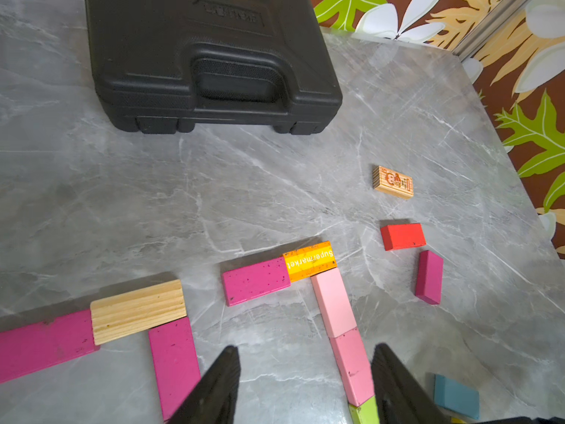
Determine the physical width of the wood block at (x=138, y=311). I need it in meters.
0.029 m
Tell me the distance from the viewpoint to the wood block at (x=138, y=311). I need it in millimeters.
190 mm
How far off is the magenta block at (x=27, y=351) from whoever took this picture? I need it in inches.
6.3 in
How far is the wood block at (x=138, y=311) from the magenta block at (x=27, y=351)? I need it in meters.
0.061 m
